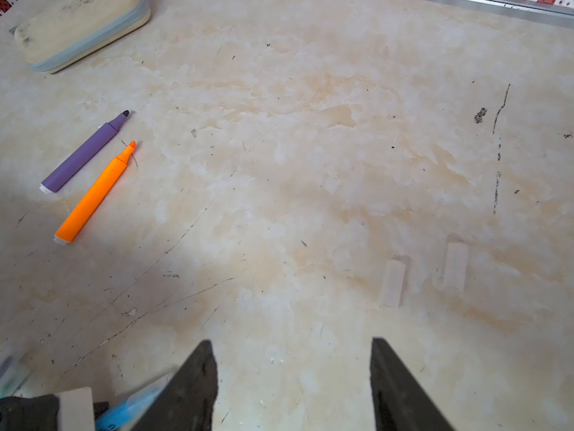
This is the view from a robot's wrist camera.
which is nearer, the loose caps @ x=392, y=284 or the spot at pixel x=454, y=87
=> loose caps @ x=392, y=284
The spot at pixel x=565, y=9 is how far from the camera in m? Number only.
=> 0.340
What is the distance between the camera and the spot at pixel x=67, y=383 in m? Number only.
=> 0.270
